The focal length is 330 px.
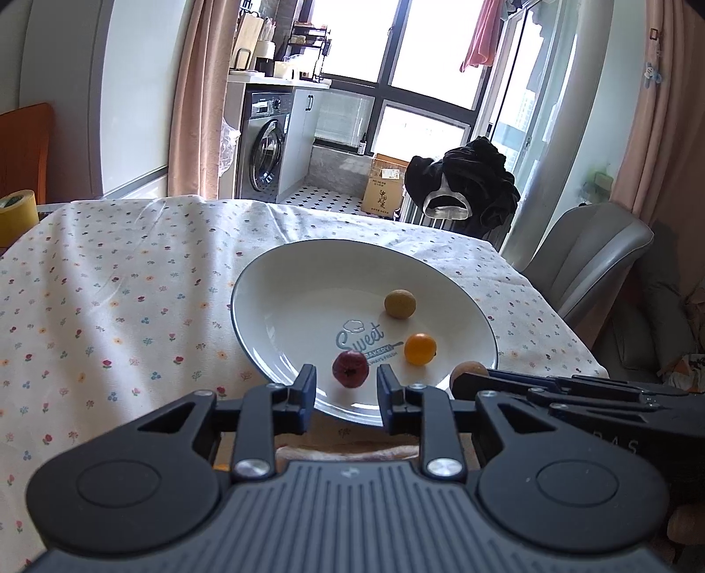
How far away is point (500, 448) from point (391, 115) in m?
2.880

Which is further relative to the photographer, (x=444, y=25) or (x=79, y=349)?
(x=444, y=25)

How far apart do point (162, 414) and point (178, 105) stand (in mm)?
1159

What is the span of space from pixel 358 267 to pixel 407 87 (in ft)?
8.562

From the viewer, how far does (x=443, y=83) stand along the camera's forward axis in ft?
7.200

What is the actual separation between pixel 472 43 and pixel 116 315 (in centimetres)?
227.1

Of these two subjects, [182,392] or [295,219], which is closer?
[182,392]

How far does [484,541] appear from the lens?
0.038 m

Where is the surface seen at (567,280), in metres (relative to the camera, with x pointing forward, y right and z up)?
(0.976, 0.775, 0.051)

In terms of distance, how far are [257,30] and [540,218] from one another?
1.588 m

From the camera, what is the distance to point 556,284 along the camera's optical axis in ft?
3.405

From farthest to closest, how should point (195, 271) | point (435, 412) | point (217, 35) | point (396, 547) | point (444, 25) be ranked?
point (444, 25)
point (217, 35)
point (195, 271)
point (435, 412)
point (396, 547)

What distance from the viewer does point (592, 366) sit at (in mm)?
304

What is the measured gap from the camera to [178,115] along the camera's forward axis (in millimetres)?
881

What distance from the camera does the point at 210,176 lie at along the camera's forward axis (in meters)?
1.159

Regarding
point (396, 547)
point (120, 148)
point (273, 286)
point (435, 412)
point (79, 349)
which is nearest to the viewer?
point (396, 547)

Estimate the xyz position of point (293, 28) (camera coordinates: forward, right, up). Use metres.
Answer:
(2.019, -0.459, 2.198)

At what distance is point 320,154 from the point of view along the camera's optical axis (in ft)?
8.673

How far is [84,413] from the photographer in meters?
0.147

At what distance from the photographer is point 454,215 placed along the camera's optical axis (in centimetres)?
114.2

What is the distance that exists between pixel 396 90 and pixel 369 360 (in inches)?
106.15

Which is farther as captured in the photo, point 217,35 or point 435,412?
point 217,35

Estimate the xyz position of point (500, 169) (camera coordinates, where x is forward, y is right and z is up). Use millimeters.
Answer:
(1083, 576, 475)
